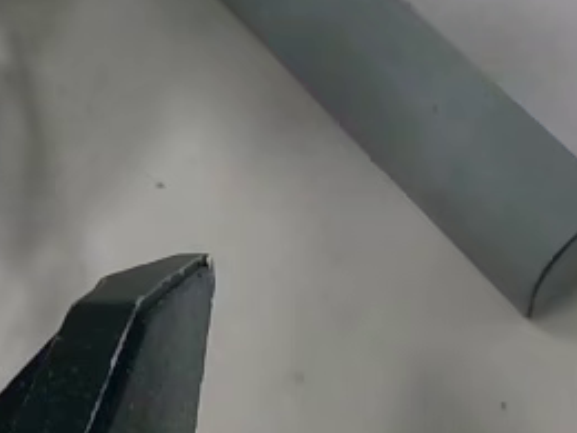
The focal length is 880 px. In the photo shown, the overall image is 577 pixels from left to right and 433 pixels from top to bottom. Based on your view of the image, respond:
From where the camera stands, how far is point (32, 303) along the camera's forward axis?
0.125 metres

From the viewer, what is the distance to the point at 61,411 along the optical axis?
64 mm

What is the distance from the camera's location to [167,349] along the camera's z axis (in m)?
0.081

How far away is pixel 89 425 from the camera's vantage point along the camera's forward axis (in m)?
0.063

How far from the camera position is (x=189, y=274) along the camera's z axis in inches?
4.01
